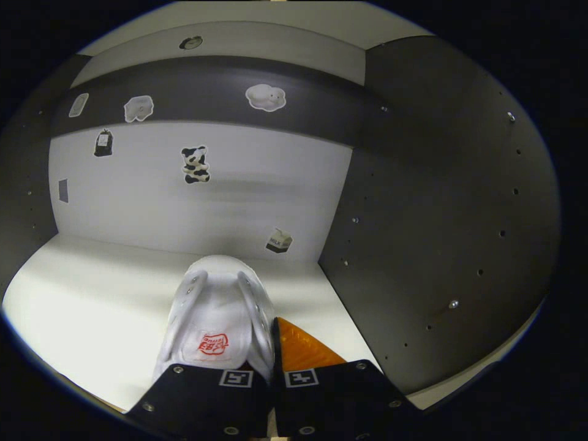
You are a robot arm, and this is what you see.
Question: Please compare the spot at pixel (263, 256) and the spot at pixel (380, 178) and say which is nearer to the camera. Reply in plain English.
Answer: the spot at pixel (380, 178)

Question: Please compare the spot at pixel (353, 307) and the spot at pixel (289, 187) and say which is nearer to the camera. Reply in plain English.
Answer: the spot at pixel (353, 307)

Question: Please compare the spot at pixel (202, 171) and the spot at pixel (238, 244) and say which is nearer to the camera. Reply in plain English.
Answer: the spot at pixel (202, 171)

